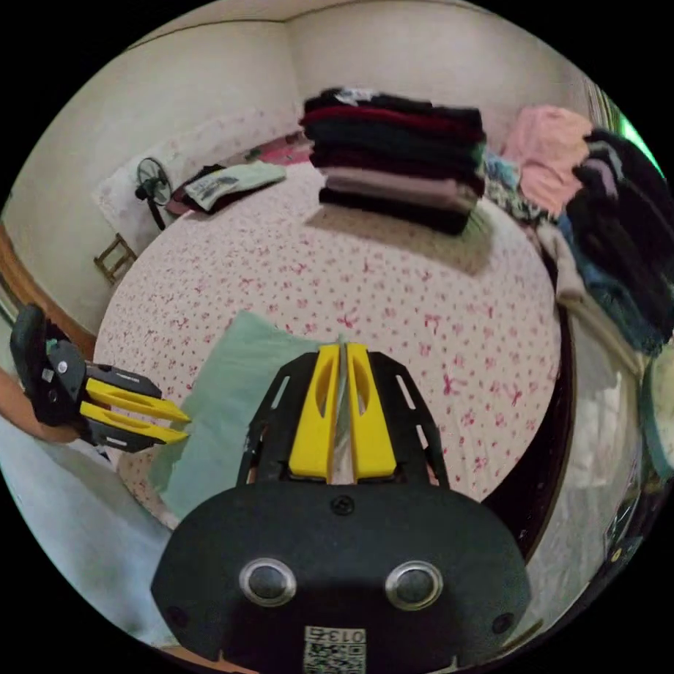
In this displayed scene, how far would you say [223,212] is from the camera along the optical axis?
1.863ft

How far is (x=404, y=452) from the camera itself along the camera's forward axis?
6.0cm

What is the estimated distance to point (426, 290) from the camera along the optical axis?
0.955 ft

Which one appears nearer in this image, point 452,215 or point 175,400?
point 175,400

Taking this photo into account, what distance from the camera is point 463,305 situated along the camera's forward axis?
272 mm

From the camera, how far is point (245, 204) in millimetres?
566

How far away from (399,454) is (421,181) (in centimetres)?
43.3

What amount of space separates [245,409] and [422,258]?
14.15 inches

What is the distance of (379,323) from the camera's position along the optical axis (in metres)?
0.269

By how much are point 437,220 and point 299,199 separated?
38.5 cm

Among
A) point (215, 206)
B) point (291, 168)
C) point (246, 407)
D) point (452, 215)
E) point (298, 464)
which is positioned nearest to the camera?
point (298, 464)

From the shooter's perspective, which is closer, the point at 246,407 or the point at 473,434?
the point at 473,434

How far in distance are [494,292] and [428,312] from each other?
5.49 inches

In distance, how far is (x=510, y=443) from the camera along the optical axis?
16.6cm

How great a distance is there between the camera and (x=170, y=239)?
55.4cm

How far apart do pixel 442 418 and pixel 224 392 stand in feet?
0.872

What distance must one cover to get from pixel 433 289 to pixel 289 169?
0.908 m

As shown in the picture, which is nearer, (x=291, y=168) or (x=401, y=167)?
(x=401, y=167)

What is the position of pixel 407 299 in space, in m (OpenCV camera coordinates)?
(0.102, -0.055, 0.285)

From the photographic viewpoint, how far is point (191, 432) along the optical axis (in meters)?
0.212

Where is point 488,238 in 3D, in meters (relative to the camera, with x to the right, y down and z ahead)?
(0.338, -0.227, 0.360)

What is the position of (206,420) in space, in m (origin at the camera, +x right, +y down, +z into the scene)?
(-0.169, 0.105, 0.221)

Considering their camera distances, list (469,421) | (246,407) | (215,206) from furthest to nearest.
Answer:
(215,206) > (246,407) > (469,421)
